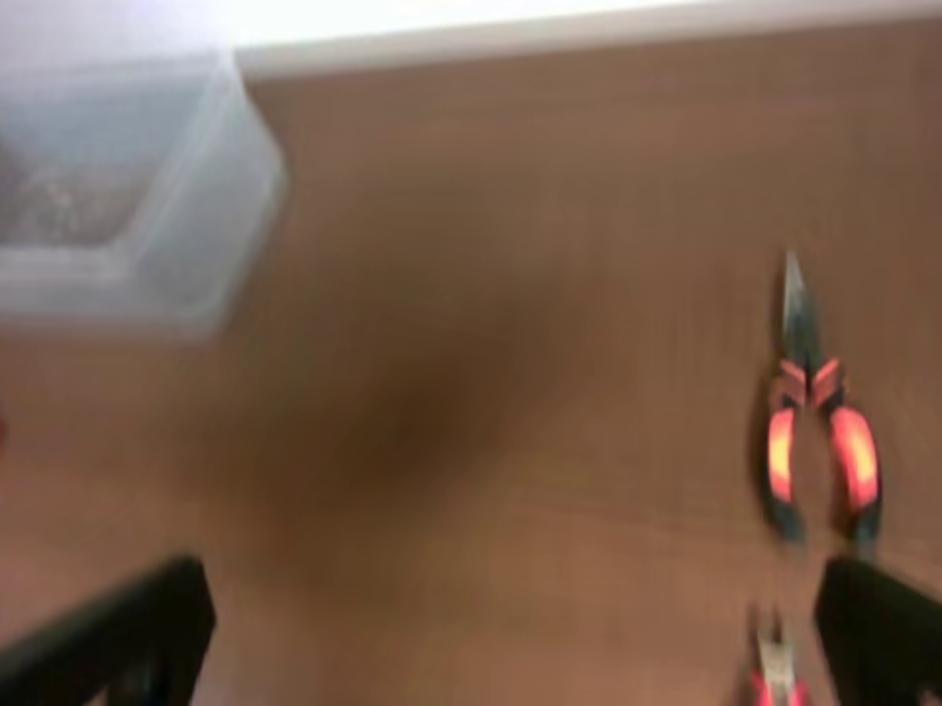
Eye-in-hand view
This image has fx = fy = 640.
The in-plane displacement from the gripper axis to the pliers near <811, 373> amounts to 15.7 cm to the right and 7.7 cm down.
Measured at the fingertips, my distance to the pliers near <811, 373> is 28.5 cm.
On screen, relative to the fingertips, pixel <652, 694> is lower.
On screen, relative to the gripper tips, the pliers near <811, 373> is higher.
